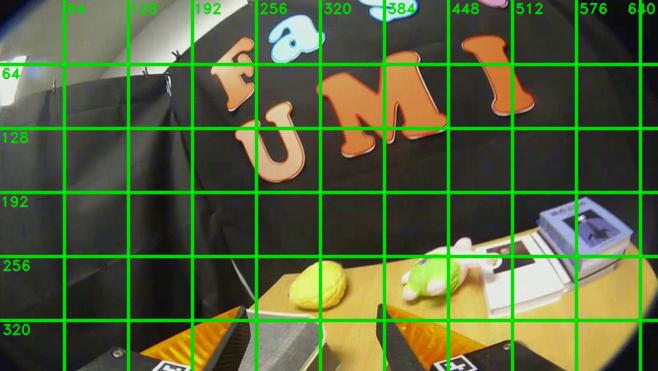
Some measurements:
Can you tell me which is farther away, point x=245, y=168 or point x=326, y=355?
Point x=245, y=168.
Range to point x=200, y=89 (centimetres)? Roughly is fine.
104 cm.
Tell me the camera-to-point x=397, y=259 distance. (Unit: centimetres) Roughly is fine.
83 cm.
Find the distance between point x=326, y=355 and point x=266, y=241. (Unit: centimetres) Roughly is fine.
80 cm.
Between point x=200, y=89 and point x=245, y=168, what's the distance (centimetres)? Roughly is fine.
54 cm.
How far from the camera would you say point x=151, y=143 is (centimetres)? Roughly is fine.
94 cm.
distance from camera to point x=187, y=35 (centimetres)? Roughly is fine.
112 cm.
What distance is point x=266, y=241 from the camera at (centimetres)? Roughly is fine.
106 cm.
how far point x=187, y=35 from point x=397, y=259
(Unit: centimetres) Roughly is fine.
181 cm.
